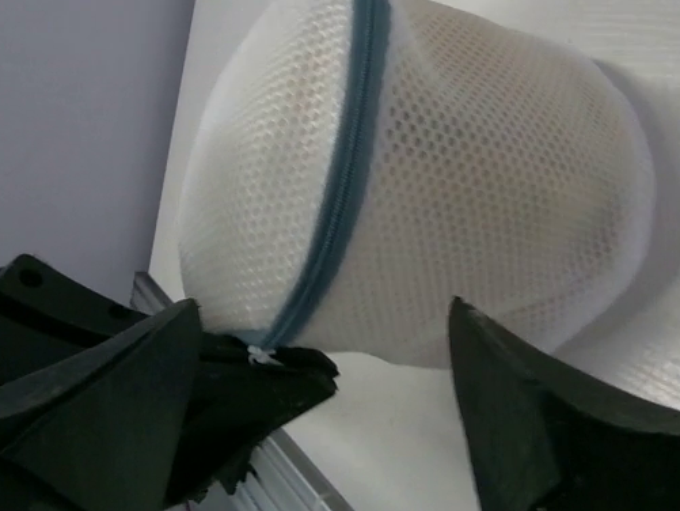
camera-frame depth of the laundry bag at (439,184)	0.16 m.
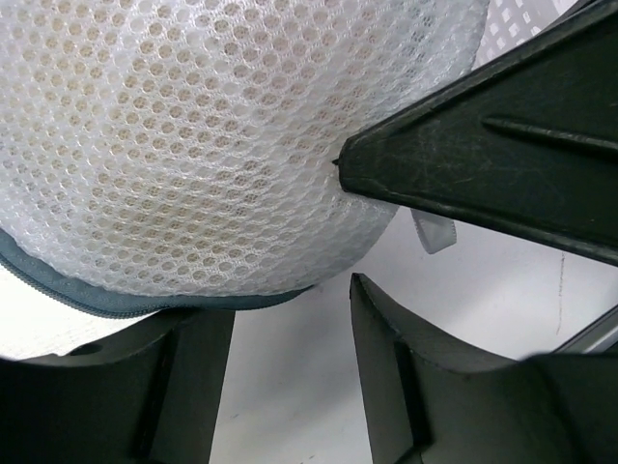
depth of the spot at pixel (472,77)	0.09 m.
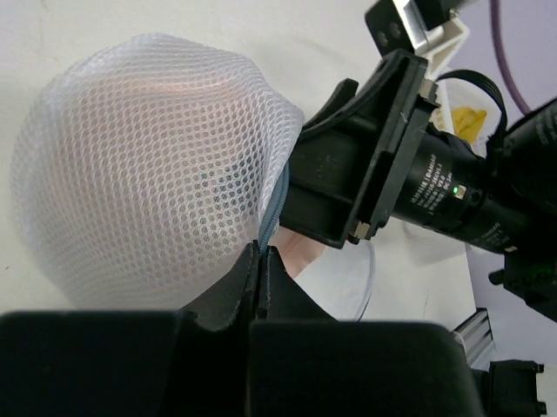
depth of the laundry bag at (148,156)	0.15 m.
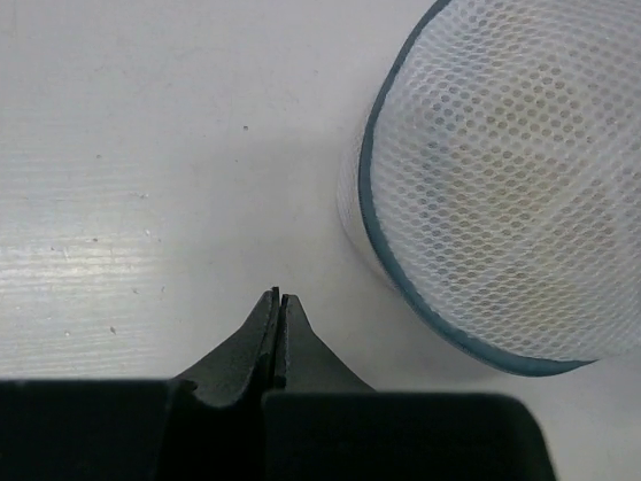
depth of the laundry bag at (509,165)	0.16 m.
